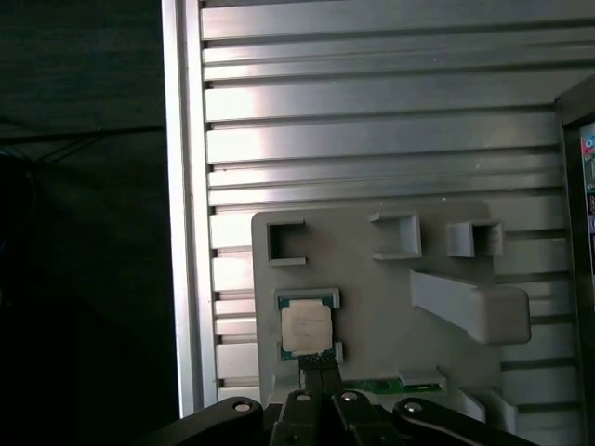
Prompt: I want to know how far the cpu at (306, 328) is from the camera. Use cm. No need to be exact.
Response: Looks like 32 cm.

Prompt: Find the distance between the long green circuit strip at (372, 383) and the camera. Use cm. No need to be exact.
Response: 32 cm from the camera.

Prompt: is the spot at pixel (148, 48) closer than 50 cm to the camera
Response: Nope.

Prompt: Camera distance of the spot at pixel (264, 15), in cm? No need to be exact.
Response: Roughly 35 cm.

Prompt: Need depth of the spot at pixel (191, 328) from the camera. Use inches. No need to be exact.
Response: Estimated at 13 in.

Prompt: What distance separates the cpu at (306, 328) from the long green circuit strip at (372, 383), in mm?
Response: roughly 77 mm

